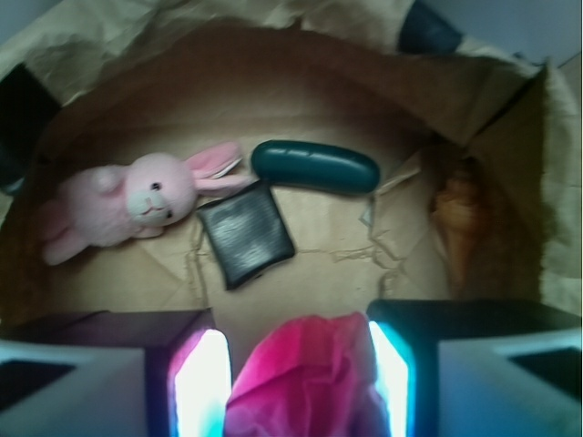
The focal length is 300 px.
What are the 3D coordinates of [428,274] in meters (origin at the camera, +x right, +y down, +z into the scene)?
(0.096, 0.033, 0.187)

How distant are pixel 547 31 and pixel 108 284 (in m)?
0.368

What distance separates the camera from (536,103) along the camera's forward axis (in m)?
0.090

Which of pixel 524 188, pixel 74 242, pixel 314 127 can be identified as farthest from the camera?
pixel 314 127

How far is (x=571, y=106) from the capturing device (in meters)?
0.080

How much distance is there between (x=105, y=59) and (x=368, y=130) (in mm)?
146

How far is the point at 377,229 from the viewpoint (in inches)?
7.33

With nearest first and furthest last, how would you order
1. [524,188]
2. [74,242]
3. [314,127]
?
[524,188] < [74,242] < [314,127]

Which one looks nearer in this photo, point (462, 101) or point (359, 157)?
point (462, 101)

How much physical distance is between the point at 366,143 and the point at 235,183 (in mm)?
86

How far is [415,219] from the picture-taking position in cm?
18.8

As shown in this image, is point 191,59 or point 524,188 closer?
point 524,188

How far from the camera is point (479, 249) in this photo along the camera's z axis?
0.558ft

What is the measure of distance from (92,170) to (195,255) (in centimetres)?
6.9

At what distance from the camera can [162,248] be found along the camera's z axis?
17.3cm

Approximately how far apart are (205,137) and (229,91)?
0.096ft

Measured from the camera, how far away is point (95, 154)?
0.169 metres

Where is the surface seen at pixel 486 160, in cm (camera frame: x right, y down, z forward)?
(9.8, -2.9, 13.5)

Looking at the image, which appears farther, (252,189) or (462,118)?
(252,189)

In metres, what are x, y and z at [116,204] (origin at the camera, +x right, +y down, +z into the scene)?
(-0.076, -0.009, 0.140)

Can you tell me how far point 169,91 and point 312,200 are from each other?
103mm

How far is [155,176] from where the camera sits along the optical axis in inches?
5.66

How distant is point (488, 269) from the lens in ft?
0.577
